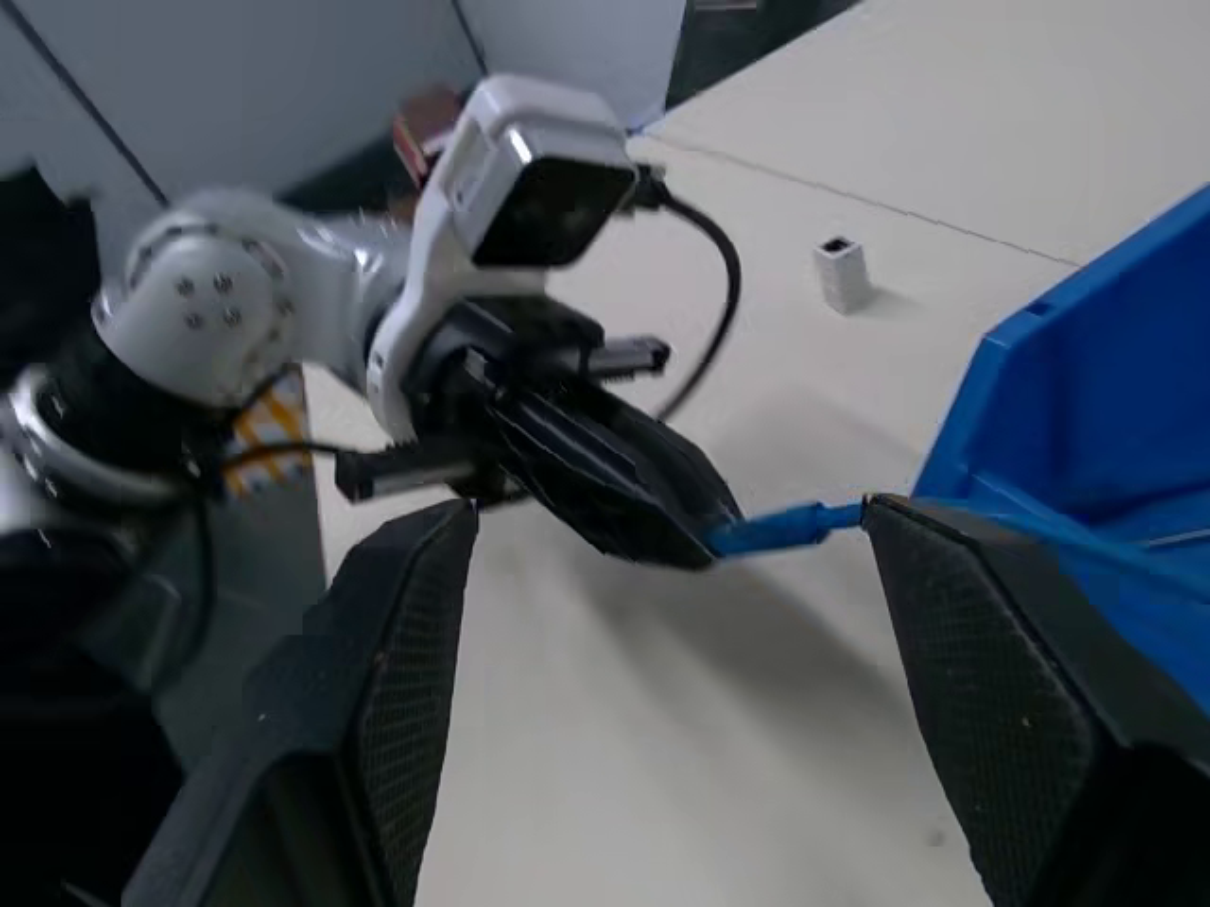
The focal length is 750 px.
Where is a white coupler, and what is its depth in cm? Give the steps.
Pixel: (842, 274)
Edges: (830, 237), (856, 312)
Apparent span = √((856 - 830)² + (312 - 237)²) = 79 px
Actual span ≈ 4.1 cm
Depth = focal length · actual span / apparent span = 750 · 4.1 / 79 = 38.9 cm
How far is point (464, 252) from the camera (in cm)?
19.9
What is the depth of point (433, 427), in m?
0.212
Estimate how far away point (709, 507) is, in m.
0.162
